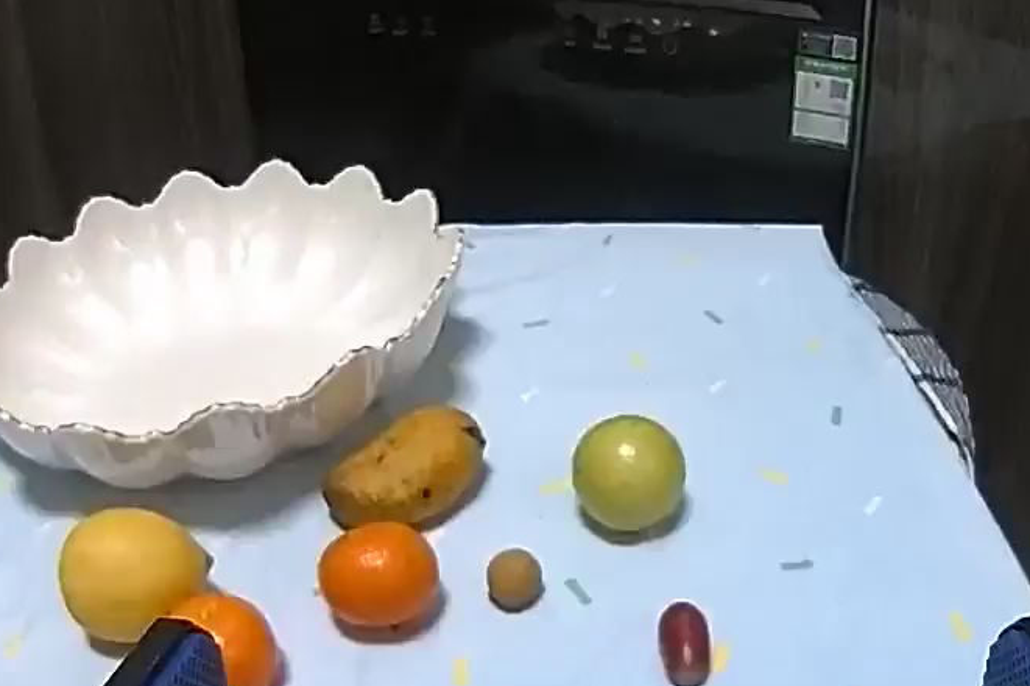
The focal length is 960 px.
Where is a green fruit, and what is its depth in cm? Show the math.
Position in the image: (628, 468)
Endpoints: (628, 415), (628, 533)
Apparent size = 533 - 415 = 118 px
Real size ≈ 4.9 cm
Depth = focal length · real size / apparent size = 960 · 4.9 / 118 = 39.9 cm
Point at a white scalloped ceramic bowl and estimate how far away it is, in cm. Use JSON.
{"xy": [195, 334], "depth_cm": 54.1}
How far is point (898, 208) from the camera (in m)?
0.672
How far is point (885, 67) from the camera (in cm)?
62.3
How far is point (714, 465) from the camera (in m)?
0.443
